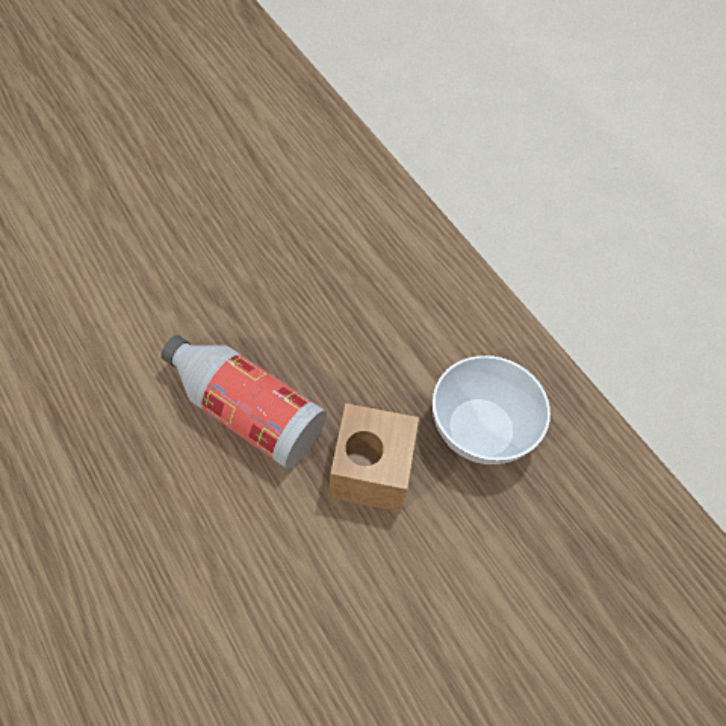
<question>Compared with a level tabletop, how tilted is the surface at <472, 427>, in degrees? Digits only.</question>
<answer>0</answer>
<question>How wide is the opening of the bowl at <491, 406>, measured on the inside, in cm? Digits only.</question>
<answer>10.5</answer>
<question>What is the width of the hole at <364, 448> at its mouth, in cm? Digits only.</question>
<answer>3.5</answer>
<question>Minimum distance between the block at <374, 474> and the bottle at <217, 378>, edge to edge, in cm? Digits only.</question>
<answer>1.7</answer>
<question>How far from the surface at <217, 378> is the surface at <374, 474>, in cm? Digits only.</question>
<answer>17.4</answer>
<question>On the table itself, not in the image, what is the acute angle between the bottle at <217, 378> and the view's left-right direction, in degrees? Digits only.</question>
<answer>35</answer>
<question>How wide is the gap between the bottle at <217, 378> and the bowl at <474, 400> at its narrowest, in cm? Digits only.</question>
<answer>10.1</answer>
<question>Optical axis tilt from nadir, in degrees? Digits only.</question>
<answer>30</answer>
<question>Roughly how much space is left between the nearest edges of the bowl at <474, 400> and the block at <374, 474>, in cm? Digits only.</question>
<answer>1.6</answer>
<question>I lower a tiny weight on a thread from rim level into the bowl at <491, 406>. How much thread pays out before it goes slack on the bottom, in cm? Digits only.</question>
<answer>4.8</answer>
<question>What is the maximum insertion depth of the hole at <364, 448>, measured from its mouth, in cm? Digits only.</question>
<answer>3.5</answer>
